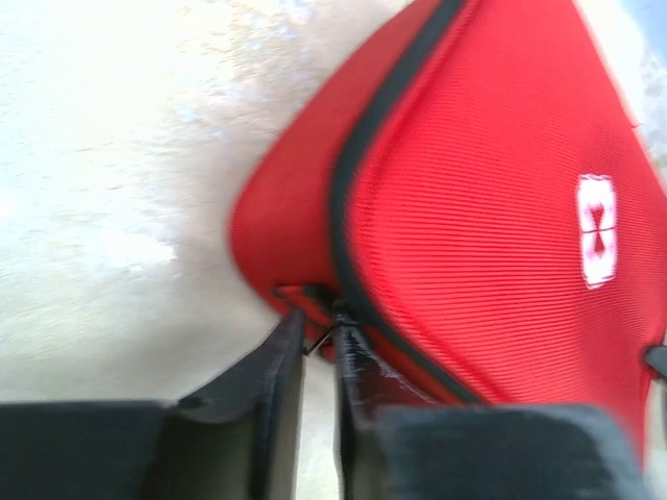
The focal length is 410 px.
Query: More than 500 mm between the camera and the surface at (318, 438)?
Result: No.
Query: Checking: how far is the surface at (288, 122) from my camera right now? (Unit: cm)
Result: Somewhere near 21.6 cm.
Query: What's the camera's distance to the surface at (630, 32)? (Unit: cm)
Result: It's 52.6 cm away.
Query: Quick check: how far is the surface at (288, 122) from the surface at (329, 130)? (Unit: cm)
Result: Approximately 7.0 cm.
